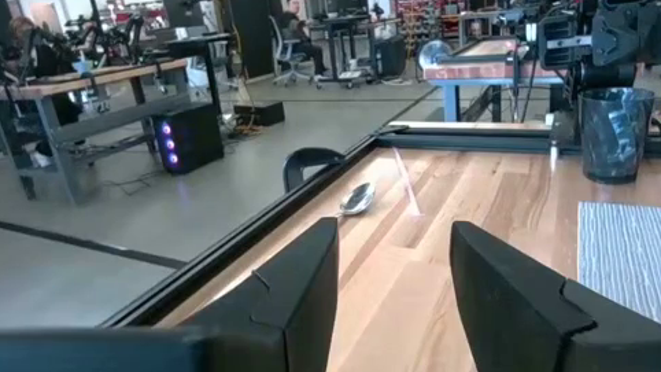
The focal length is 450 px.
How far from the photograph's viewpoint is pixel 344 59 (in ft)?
19.029

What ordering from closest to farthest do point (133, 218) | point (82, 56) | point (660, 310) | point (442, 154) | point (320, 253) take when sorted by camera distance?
1. point (320, 253)
2. point (660, 310)
3. point (442, 154)
4. point (133, 218)
5. point (82, 56)

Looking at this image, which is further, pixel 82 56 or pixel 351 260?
pixel 82 56

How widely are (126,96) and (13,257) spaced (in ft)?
5.966

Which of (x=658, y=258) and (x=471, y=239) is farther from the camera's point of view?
(x=658, y=258)

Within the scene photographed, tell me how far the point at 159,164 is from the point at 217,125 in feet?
2.084

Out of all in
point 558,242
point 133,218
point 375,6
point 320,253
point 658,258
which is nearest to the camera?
point 320,253

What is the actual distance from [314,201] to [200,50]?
4071 millimetres

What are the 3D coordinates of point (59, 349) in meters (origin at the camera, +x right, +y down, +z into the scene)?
(-0.021, 0.013, 0.036)

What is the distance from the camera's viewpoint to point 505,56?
1.768 metres

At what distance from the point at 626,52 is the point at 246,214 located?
2509 mm

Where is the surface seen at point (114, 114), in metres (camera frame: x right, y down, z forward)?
(-1.691, -0.564, 3.582)

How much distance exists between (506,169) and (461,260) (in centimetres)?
60.3

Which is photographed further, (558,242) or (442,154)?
(442,154)

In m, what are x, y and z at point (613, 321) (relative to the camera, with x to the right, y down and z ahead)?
(0.039, 0.019, 0.059)

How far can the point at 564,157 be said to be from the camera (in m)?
0.663

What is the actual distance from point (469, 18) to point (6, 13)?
4699 millimetres

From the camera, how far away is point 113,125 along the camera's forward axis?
3566mm

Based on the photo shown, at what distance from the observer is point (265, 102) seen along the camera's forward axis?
4955 millimetres

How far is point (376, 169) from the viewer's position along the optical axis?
2.363 feet

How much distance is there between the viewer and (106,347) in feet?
0.118

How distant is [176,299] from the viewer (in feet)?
1.441

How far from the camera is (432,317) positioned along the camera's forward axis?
0.374 meters
